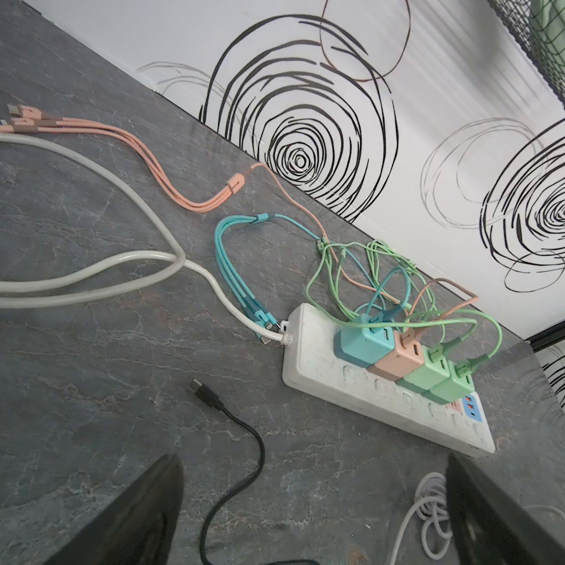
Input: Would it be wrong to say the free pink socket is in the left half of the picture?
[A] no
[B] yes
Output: B
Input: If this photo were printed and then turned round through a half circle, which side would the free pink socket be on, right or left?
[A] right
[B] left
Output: B
